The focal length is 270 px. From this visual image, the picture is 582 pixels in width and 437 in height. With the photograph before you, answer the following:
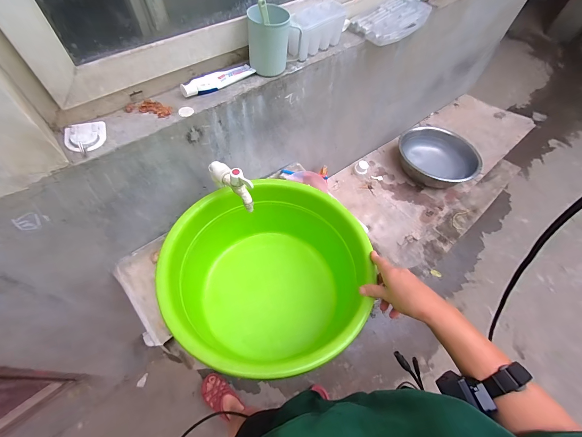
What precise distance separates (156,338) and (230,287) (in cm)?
18.9

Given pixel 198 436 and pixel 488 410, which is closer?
pixel 488 410

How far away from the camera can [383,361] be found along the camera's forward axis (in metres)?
1.327

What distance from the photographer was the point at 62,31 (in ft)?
1.298

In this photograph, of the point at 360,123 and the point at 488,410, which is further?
the point at 360,123

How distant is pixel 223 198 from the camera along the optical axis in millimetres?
643

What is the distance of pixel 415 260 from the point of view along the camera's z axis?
3.775 feet

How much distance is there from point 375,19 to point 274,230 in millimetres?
643

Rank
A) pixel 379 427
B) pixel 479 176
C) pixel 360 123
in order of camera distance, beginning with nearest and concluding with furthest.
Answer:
pixel 379 427 < pixel 360 123 < pixel 479 176

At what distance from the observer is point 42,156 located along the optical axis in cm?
40.4

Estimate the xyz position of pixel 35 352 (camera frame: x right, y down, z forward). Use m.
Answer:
(-0.636, 0.333, 0.672)

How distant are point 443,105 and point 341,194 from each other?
100.0cm

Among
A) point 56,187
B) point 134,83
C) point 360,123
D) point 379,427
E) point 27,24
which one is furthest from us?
point 360,123

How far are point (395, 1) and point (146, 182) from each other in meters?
0.874

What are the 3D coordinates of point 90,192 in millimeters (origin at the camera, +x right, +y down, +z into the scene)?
(-364, -46, 490)

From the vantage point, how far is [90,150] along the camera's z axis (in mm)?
459

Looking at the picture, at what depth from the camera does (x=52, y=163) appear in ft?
1.369

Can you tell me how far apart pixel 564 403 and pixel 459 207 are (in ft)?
3.504

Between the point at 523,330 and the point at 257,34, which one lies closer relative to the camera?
the point at 257,34

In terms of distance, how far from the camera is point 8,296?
51.6 centimetres

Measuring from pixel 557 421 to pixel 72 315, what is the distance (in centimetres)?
92.4

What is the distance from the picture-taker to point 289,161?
2.834 feet

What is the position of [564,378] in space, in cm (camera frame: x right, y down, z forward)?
(134.0, 78.3, 132.7)
